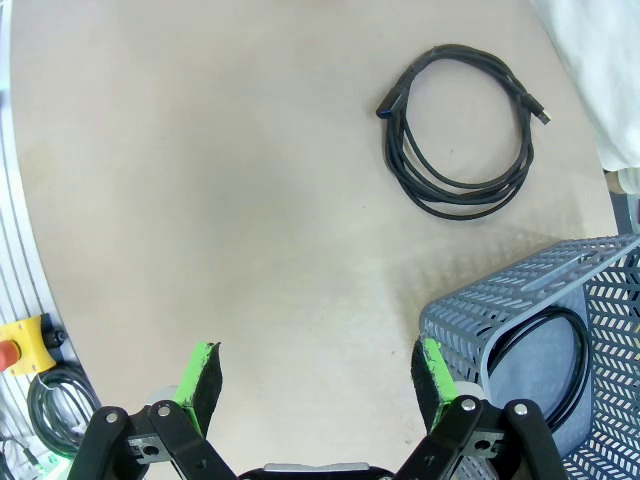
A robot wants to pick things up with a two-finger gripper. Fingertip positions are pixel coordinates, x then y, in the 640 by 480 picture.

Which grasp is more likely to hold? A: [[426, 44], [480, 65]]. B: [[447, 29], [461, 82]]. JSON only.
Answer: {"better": "B", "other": "finger_hits_object"}

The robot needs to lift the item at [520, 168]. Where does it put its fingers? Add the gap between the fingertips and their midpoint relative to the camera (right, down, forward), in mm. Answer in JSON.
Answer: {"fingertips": [[489, 166], [512, 211]], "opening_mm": 48, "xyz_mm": [170, -55, 308]}

